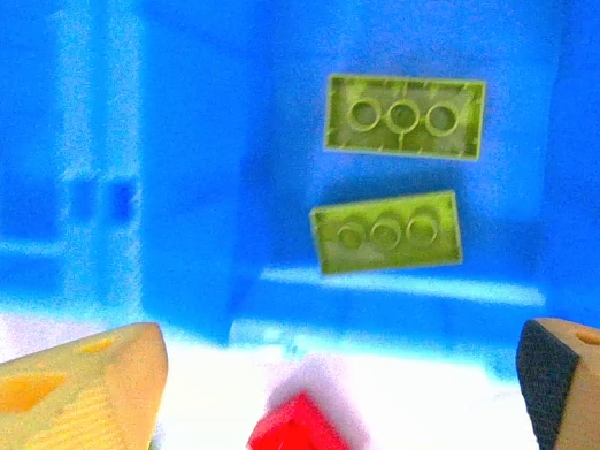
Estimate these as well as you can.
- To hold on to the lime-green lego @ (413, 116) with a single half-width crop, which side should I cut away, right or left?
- Left
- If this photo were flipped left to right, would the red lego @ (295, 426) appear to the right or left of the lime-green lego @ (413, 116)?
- Right
